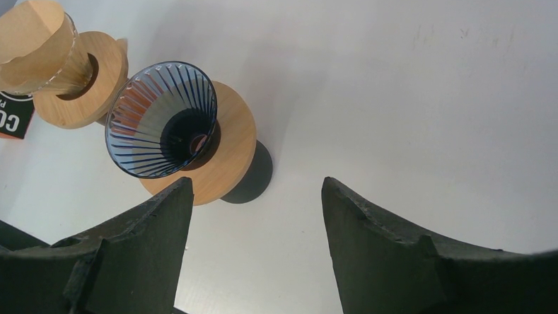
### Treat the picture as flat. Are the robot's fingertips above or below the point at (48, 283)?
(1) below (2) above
2

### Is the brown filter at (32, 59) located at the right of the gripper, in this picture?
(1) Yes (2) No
2

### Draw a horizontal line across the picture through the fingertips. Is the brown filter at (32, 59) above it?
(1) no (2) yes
2

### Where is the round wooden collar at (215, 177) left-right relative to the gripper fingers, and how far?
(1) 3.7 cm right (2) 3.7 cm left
2

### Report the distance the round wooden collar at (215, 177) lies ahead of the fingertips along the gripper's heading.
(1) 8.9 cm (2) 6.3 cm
2

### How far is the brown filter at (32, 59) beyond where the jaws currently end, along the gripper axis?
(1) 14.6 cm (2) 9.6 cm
1

